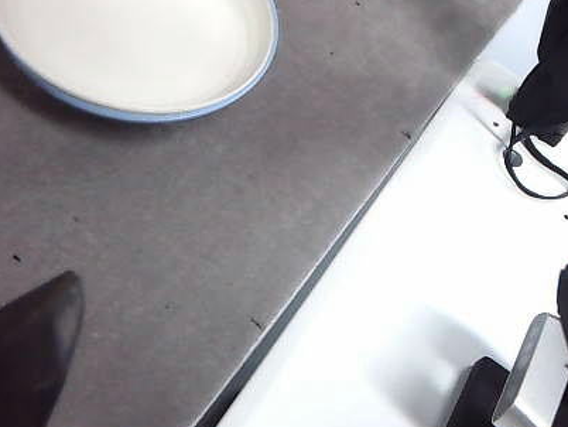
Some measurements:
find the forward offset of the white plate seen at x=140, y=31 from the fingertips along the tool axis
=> Around 41.2 centimeters.
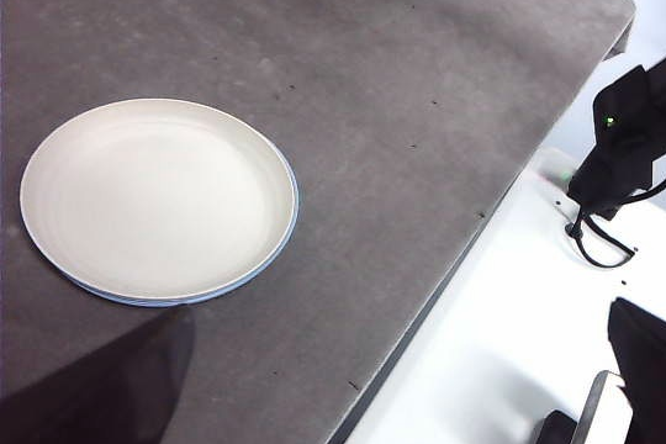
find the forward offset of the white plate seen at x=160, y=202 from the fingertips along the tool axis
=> Around 34.2 centimeters.
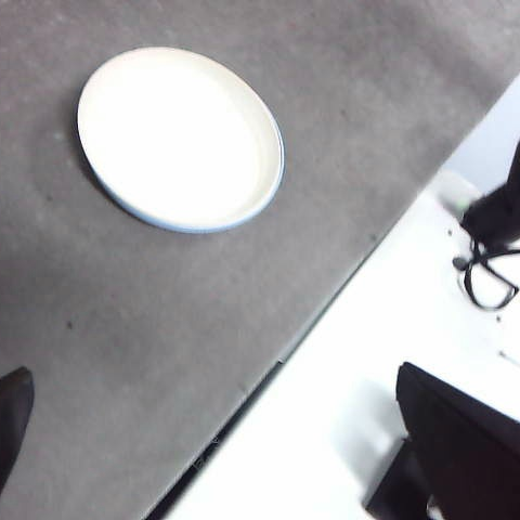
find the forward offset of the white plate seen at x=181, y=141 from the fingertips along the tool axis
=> Around 41.4 centimeters.
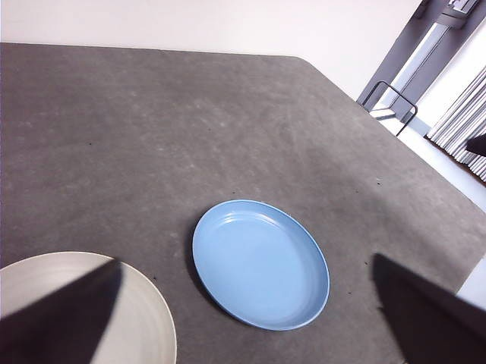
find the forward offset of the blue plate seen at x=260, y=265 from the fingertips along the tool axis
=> Around 30.9 centimeters.
